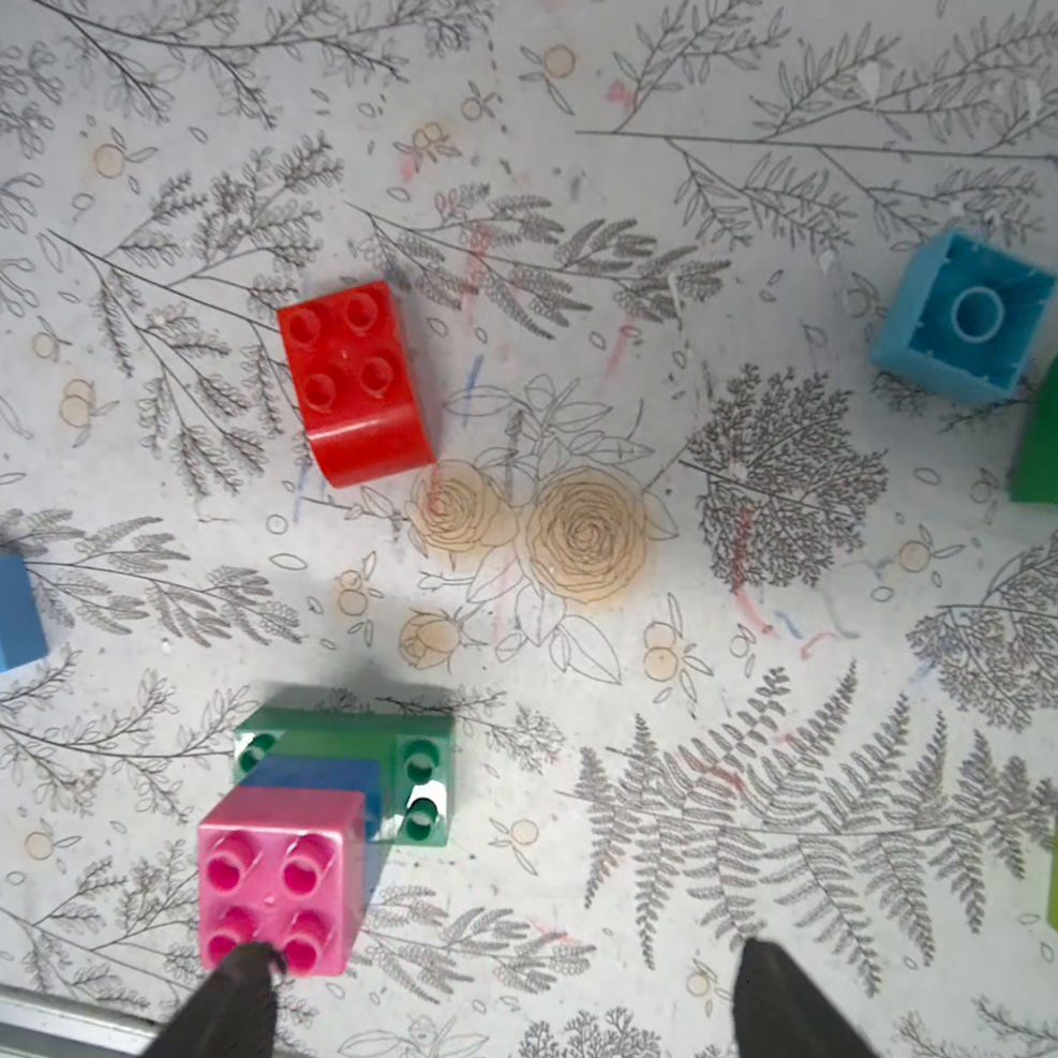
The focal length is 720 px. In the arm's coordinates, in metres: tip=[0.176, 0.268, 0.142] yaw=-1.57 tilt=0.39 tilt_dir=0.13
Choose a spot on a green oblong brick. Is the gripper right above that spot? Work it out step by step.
Green oblong brick: pixel (428, 765)
Spot straight below the gripper: (531, 708)
Offset right in the picture ≈ -0.029 m
Offset up in the picture ≈ -0.011 m
Picture right, in the arm's axes = (cos(yaw), sin(yaw)) = (cos(-1.57), sin(-1.57)) = (0.001, -1.000)
Picture up, in the arm's axes = (-sin(yaw), cos(yaw)) = (1.000, 0.001)
Move = offset right * picture right + offset up * picture up = -0.029 * (0.001, -1.000) + (-0.011) * (1.000, 0.001) = (-0.011, 0.029) m
Target = tip + move = (0.176, 0.268) + (-0.011, 0.029) = (0.165, 0.297) m
Distance to move = sqrt((-0.011)^2 + 0.029^2) = 0.031 m
Lined up (within 0.02 m)? 0.031 >= 0.02, so no
